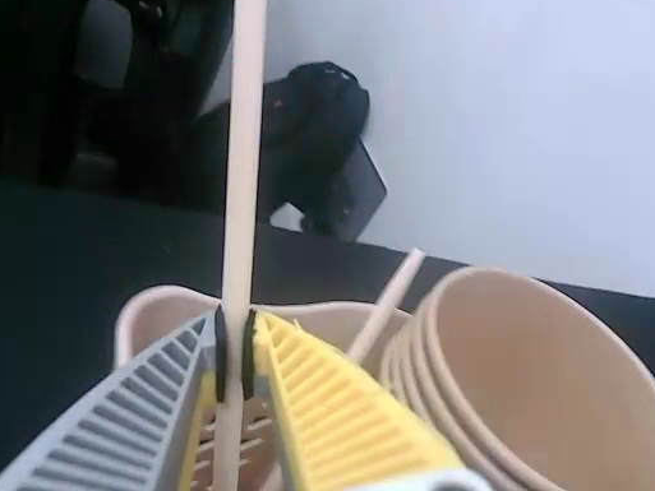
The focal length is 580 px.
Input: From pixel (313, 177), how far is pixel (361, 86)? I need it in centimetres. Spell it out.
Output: Twenty-three centimetres
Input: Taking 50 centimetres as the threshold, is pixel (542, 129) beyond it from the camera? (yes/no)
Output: Yes
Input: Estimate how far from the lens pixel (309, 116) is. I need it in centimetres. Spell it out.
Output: One hundred twenty-five centimetres
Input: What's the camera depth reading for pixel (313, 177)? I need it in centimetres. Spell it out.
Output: One hundred thirty-one centimetres
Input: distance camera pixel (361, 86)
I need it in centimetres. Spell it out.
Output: One hundred twenty-eight centimetres
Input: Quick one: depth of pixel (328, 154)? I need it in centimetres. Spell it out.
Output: One hundred twenty-nine centimetres
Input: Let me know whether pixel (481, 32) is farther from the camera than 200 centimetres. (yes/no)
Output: No
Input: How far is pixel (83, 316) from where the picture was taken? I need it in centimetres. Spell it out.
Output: Thirty-three centimetres
